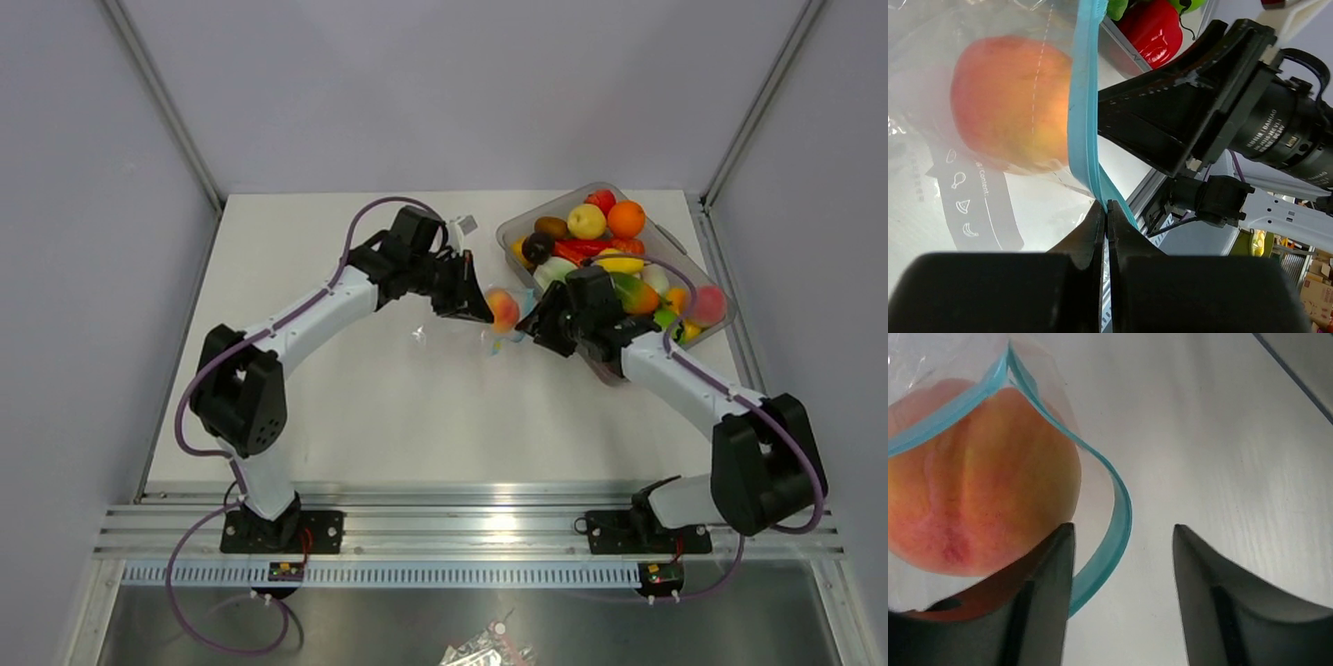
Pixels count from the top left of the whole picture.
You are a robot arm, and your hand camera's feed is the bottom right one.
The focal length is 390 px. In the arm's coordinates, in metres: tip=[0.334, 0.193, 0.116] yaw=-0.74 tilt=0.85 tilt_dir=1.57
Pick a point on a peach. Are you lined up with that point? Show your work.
Peach: at (971, 489)
Spot straight below the gripper: (1230, 477)
Error right in the picture ≈ -0.039 m
Error up in the picture ≈ 0.020 m (measured in the arm's xy plane; from this camera angle, the point appears below the landing spot)
Picture right, in the arm's axes = (cos(yaw), sin(yaw)) = (cos(-0.74), sin(-0.74)) = (0.738, -0.674)
Picture up, in the arm's axes = (-sin(yaw), cos(yaw)) = (0.674, 0.738)
Move = error right × picture right + error up × picture up = -0.039 × (0.738, -0.674) + 0.020 × (0.674, 0.738) = (-0.015, 0.041) m
Target = tip + move = (0.334, 0.193) + (-0.015, 0.041) = (0.319, 0.234) m
Length of the move = √((-0.015)² + 0.041²) = 0.044 m
Lined up (within 0.02 m)? 0.044 ≥ 0.02, so no
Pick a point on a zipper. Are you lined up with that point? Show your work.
Zipper: at (1116, 509)
Spot straight below the gripper: (1230, 477)
Error right in the picture ≈ -0.081 m
Error up in the picture ≈ -0.035 m
Picture right, in the arm's axes = (cos(yaw), sin(yaw)) = (cos(-0.74), sin(-0.74)) = (0.738, -0.674)
Picture up, in the arm's axes = (-sin(yaw), cos(yaw)) = (0.674, 0.738)
Move = error right × picture right + error up × picture up = -0.081 × (0.738, -0.674) + (-0.035) × (0.674, 0.738) = (-0.083, 0.029) m
Target = tip + move = (0.334, 0.193) + (-0.083, 0.029) = (0.251, 0.222) m
Length of the move = √((-0.083)² + 0.029²) = 0.088 m
Lined up (within 0.02 m)? 0.088 ≥ 0.02, so no
